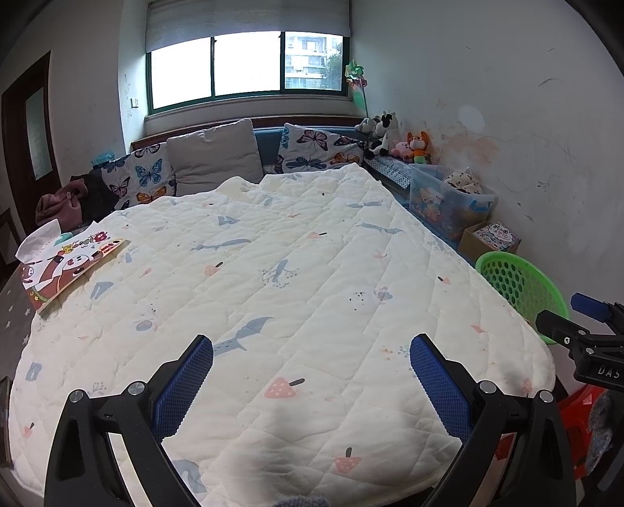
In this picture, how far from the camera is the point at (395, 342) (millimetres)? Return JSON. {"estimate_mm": 241}
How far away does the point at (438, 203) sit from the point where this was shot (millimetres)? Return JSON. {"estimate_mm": 1032}
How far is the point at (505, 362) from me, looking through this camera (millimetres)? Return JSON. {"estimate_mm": 201}
